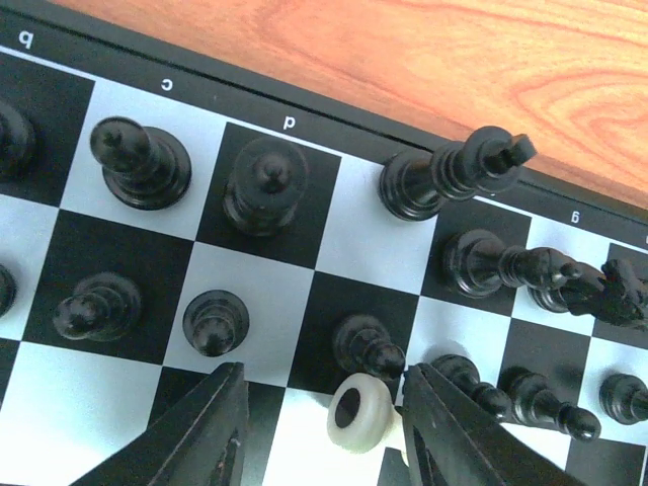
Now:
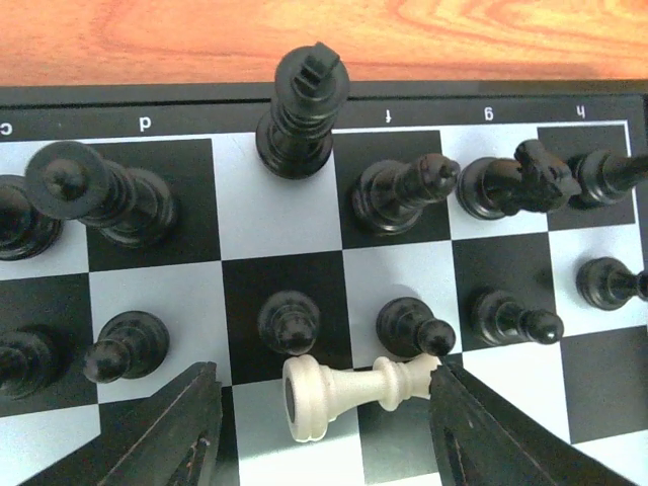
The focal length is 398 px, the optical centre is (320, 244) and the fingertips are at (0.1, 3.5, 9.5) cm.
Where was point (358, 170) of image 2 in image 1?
[456, 230]
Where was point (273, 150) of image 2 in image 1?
[399, 189]
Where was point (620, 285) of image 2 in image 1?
[642, 405]
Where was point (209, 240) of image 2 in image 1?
[309, 248]
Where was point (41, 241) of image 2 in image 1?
[167, 199]
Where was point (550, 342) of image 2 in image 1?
[584, 441]
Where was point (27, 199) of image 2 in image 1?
[176, 160]
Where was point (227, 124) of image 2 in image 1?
[360, 149]
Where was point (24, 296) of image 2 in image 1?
[132, 243]
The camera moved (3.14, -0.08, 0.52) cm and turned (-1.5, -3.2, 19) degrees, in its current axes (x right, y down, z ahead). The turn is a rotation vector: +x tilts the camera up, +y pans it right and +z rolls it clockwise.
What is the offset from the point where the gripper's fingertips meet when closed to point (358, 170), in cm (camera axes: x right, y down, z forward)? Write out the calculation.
In image 1: (456, 230)
Lens distortion: small
Corrected for the turn = (456, 230) rotated by (1.5, 3.2, -19) degrees = (467, 171)
Disparity in x = 467 − 358 = 109 px
Pixels from centre = 467 − 320 = 147 px
Depth = (focal length × move right − pixels from centre × move ahead) ÷ disparity = (398 × 3.14 − 147 × 0.52) ÷ 109 = (1249.72 − 76.44) ÷ 109 = 1173.28 ÷ 109 = 10.8 cm
Right of the camera = (x − centre x) × depth ÷ focal length = (358 − 320) × 10.8 ÷ 398 = 1.0 cm
Down from the camera = (y − centre y) × depth ÷ focal length = (170 − 244) × 10.8 ÷ 398 = -2.0 cm
Offset = (right, down, depth) − fingertips = (1.0, -2.0, 10.8) − (0.1, 3.5, 9.5) = (0.9, -5.5, 1.3) cm
Between the fingers? no
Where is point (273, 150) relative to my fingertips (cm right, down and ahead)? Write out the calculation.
In image 1: (399, 189)
Lens distortion: small
Corrected for the turn = (399, 189) rotated by (1.5, 3.2, -19) degrees = (398, 151)
Disparity in x = 398 − 273 = 125 px
Pixels from centre = 398 − 320 = 78 px
Depth = (focal length × move right − pixels from centre × move ahead) ÷ disparity = (398 × 3.14 − 78 × 0.52) ÷ 125 = (1249.72 − 40.56) ÷ 125 = 1209.16 ÷ 125 = 9.7 cm
Right of the camera = (x − centre x) × depth ÷ focal length = (273 − 320) × 9.7 ÷ 398 = -1.1 cm
Down from the camera = (y − centre y) × depth ÷ focal length = (150 − 244) × 9.7 ÷ 398 = -2.3 cm
Offset = (right, down, depth) − fingertips = (-1.1, -2.3, 9.7) − (0.1, 3.5, 9.5) = (-1.2, -5.8, 0.2) cm
Between the fingers? no
